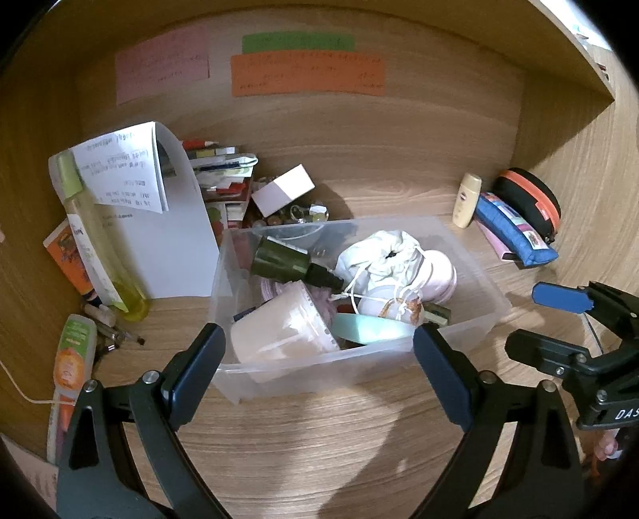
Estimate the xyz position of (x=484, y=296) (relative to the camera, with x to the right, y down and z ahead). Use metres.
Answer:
(0.151, 0.028, 0.186)

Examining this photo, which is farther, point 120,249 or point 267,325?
point 120,249

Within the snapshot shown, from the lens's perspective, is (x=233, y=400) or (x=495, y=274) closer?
(x=233, y=400)

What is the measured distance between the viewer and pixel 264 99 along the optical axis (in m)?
0.234

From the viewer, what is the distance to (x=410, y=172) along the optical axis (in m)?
0.323

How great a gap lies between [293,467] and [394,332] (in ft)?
0.420

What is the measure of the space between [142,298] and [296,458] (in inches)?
9.86

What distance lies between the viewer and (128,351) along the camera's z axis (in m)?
0.203

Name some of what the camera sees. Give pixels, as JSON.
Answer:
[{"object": "dark green glass bottle", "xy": [279, 262]}, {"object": "tall yellow-green plastic spray bottle", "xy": [100, 239]}]

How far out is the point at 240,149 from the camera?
0.856 feet

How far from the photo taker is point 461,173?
1.084 feet

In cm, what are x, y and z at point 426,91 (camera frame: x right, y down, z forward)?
(14.2, -22.9, 23.9)

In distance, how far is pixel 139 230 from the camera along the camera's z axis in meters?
0.203

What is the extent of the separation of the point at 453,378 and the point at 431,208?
356 mm

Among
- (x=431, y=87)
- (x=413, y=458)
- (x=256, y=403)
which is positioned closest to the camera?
(x=413, y=458)

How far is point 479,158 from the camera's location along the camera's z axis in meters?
0.313

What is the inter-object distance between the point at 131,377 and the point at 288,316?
0.663 ft

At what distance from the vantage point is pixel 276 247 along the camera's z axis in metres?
0.208
